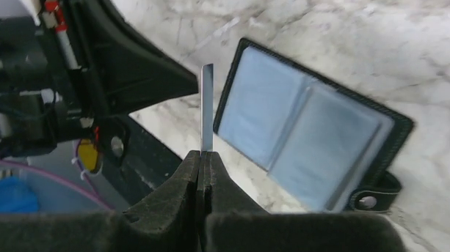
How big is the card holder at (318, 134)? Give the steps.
True size ≈ 16.8 cm
Opposite edges: (222, 96), (399, 182)
Size in the image = √((399 − 222)² + (182 − 96)²) = 197 px
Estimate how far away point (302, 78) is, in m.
0.257
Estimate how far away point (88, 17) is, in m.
0.210
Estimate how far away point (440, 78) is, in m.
0.203
